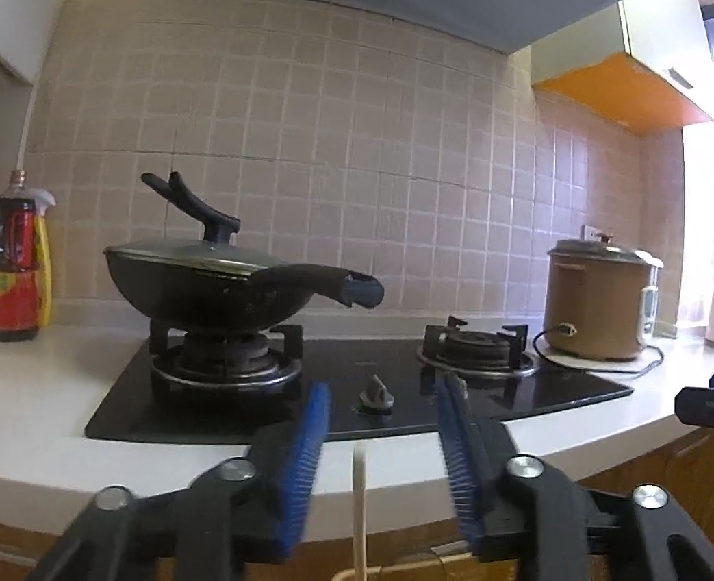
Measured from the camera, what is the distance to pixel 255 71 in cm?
79.6

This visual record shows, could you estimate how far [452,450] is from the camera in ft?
0.307

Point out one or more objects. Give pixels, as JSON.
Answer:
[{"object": "pale wooden chopstick", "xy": [360, 518]}]

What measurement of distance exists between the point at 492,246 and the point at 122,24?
103.9 centimetres

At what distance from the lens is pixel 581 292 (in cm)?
78.8

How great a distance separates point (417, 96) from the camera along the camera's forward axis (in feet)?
2.996

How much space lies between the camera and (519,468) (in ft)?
0.250

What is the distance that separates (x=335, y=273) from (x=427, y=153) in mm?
713

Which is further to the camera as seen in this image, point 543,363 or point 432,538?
point 543,363

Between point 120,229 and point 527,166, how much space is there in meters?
0.998

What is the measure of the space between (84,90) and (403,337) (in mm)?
901

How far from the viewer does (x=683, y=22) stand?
2.508ft

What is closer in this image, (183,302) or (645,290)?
(183,302)

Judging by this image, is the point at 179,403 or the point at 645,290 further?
the point at 645,290

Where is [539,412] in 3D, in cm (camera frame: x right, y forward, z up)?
(22.8, 48.1, -15.4)

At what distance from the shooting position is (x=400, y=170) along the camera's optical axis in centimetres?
92.3

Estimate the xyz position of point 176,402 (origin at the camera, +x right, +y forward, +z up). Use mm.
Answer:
(-204, 431, -125)

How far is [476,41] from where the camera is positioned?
93.1 centimetres
